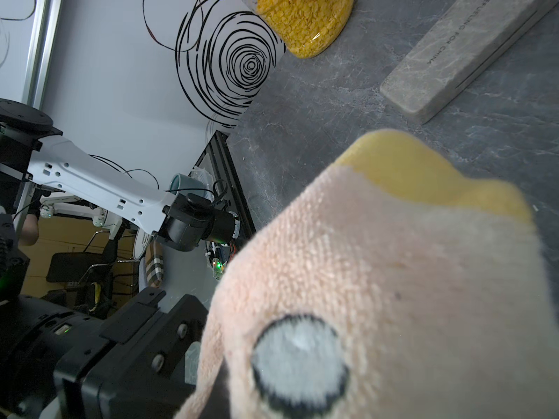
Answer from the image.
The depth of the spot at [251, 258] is 7.0cm.
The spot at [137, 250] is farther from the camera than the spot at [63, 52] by 44.1cm.
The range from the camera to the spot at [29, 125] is 29.0cm.
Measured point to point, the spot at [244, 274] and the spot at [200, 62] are 60.3cm apart.
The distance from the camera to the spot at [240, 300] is 6.7cm.
